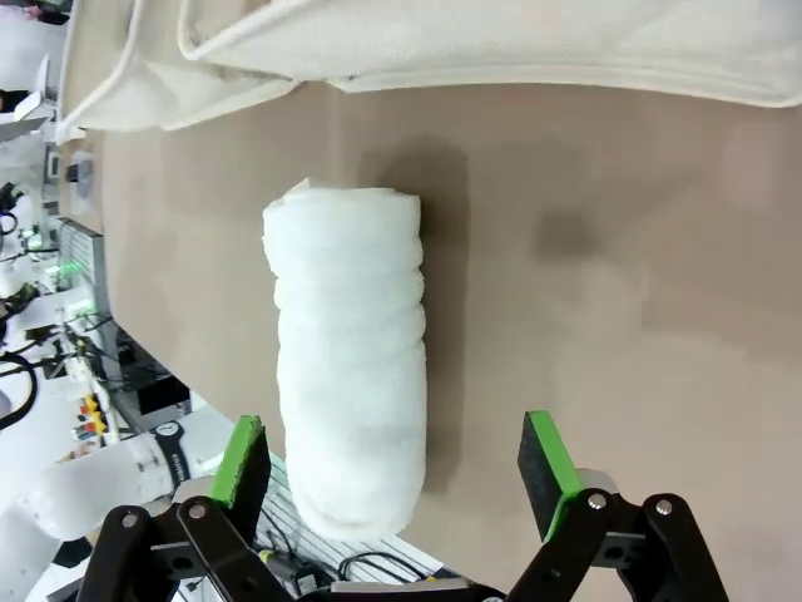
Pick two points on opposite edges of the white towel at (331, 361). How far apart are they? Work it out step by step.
Physical size ~ 7.9 cm
Endpoints: (278, 364), (425, 356)
Size in the image = sqrt((425 - 278)**2 + (364 - 356)**2) = 147 px
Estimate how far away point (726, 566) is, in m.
0.169
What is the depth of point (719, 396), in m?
0.169
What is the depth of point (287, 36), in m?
0.158
